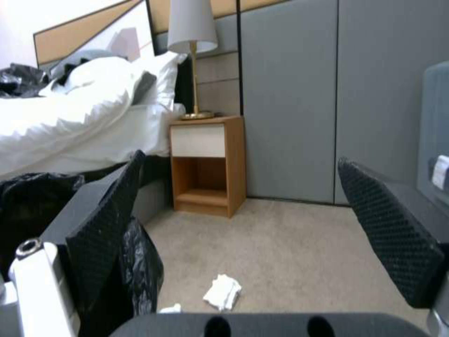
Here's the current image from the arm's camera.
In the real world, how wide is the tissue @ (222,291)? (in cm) Probably around 10cm.
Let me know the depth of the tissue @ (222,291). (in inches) About 29in.
